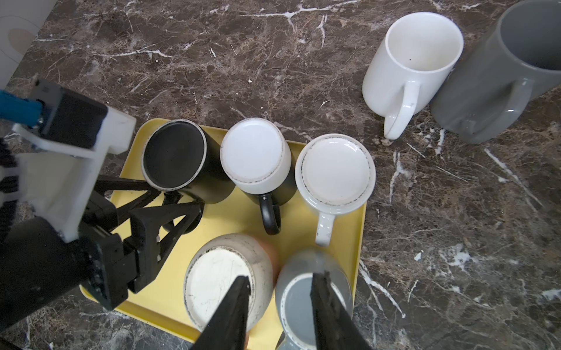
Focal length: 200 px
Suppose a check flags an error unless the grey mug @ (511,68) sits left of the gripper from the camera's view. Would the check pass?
no
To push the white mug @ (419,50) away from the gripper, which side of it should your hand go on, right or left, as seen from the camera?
left
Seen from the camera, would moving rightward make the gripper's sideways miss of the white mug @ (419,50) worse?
no
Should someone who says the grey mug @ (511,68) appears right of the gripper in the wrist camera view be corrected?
no
